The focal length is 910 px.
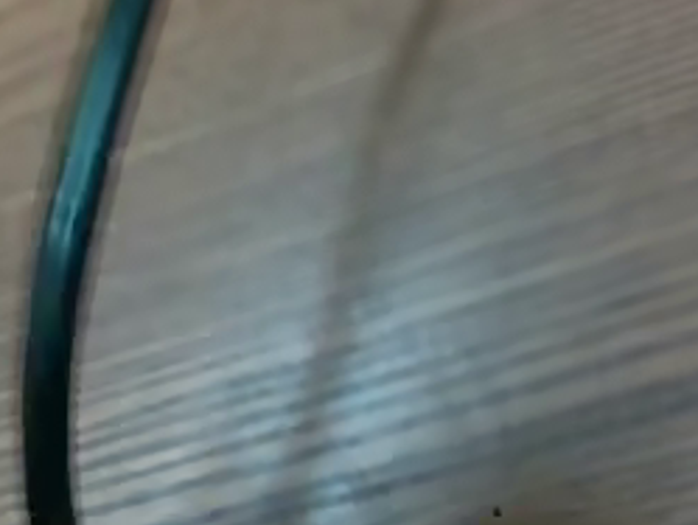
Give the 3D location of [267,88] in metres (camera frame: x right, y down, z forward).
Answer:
(-0.019, -0.040, 0.210)

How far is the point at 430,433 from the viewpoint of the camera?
0.615 feet

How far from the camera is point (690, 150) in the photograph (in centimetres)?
19.7

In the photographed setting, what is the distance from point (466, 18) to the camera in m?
0.209

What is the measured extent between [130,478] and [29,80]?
101 millimetres

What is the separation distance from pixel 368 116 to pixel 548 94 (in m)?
0.038

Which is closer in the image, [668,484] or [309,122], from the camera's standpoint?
[668,484]

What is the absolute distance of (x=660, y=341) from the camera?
0.616 feet

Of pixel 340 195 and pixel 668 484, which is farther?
pixel 340 195

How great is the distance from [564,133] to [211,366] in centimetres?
8.9

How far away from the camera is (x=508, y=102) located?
0.667 feet

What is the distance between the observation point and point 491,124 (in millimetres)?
202

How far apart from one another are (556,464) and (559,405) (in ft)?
0.038

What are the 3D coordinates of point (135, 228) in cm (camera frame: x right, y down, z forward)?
(-4.9, -0.8, 20.4)

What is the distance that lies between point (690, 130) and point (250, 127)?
0.091 m

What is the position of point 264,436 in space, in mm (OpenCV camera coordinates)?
(-18, 37, 190)

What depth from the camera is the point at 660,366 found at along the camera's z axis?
18.7 cm

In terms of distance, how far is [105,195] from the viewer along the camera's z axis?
207 mm

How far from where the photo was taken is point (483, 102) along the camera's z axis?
0.204 metres
